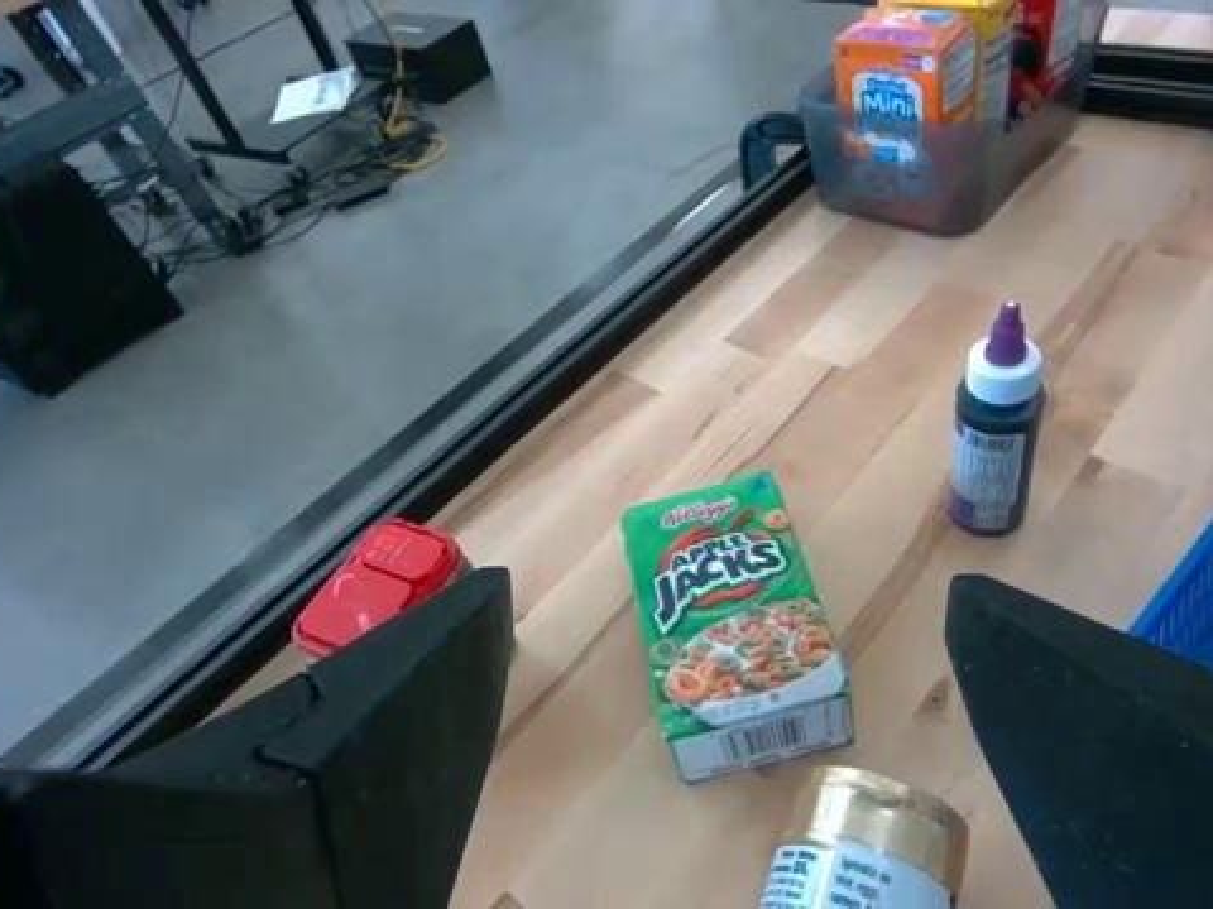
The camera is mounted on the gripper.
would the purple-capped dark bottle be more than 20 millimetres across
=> Yes.
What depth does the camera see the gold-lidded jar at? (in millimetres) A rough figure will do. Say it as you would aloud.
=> Two hundred fifty-four millimetres.
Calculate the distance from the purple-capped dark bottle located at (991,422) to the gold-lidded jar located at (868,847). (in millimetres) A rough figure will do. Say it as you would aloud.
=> One hundred seventy-four millimetres.
